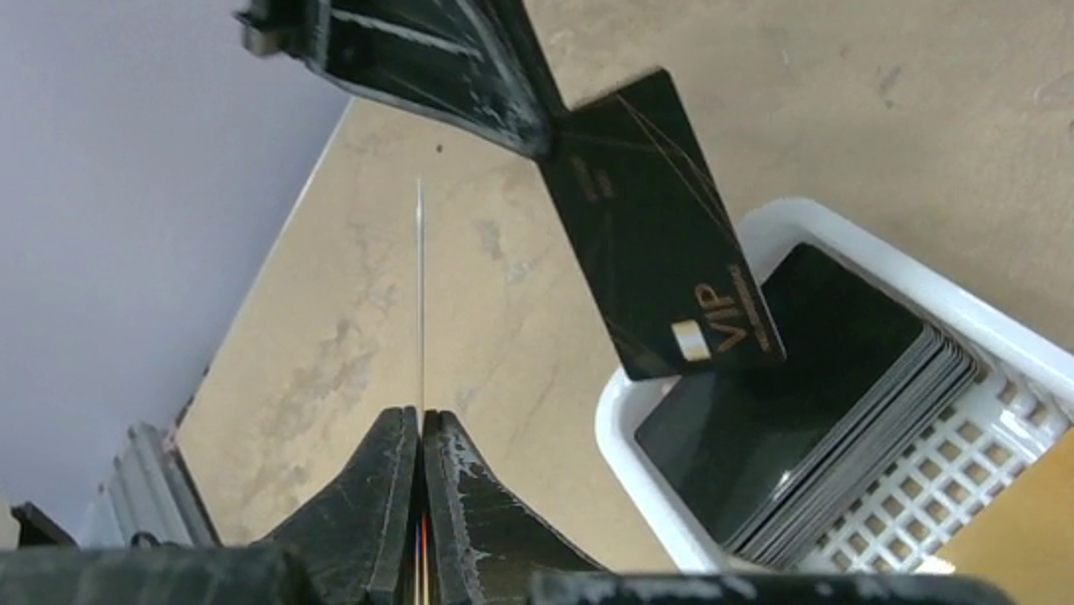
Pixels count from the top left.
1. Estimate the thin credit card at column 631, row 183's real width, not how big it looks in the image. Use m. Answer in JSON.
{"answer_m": 0.047}
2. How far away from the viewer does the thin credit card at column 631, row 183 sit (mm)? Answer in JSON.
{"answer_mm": 243}
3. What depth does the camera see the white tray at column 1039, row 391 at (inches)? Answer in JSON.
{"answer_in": 8.3}
